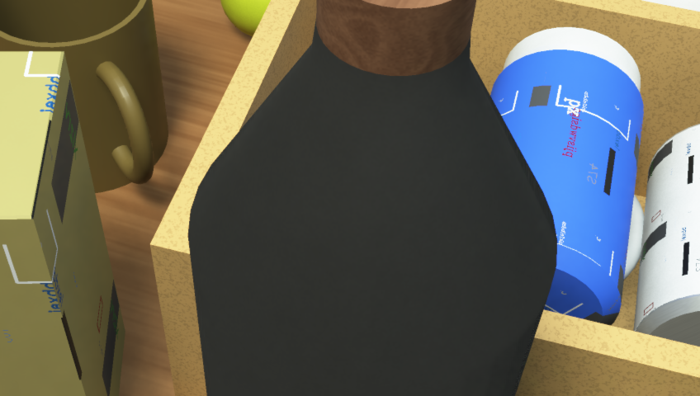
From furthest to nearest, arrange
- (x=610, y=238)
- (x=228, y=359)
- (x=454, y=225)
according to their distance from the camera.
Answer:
(x=610, y=238), (x=228, y=359), (x=454, y=225)

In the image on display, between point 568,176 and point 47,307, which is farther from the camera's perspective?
point 568,176

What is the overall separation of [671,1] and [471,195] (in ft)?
1.682

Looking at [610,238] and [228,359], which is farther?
[610,238]

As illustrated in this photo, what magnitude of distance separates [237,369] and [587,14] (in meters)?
0.309

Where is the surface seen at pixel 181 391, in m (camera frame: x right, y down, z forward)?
(-0.075, 0.086, 0.464)

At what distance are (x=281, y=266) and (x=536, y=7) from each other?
311 mm

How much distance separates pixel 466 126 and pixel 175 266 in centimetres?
20.7

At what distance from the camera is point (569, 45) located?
445mm

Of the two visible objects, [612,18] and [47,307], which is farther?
[612,18]

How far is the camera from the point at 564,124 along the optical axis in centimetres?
41.0

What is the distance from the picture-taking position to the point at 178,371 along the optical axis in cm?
45.1

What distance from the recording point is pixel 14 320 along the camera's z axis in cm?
35.5

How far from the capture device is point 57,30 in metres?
0.566

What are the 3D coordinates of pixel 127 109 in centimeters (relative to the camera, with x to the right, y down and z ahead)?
(-10.2, -4.1, 48.1)

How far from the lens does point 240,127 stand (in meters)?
0.424

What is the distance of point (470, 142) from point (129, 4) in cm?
37.7

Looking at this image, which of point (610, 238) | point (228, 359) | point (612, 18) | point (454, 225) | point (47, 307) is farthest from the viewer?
point (612, 18)

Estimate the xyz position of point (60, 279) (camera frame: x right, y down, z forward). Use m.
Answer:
(-0.098, 0.027, 0.353)

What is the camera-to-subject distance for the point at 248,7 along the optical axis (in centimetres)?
60.3

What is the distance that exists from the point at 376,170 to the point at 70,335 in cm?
20.3

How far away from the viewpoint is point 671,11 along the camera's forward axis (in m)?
0.484

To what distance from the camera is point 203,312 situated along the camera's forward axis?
0.243 metres
